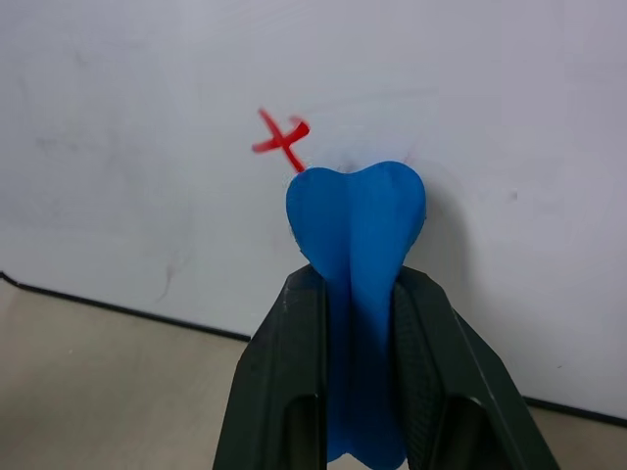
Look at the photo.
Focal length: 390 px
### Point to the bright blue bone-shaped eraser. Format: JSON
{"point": [357, 245]}

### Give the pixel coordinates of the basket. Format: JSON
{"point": null}

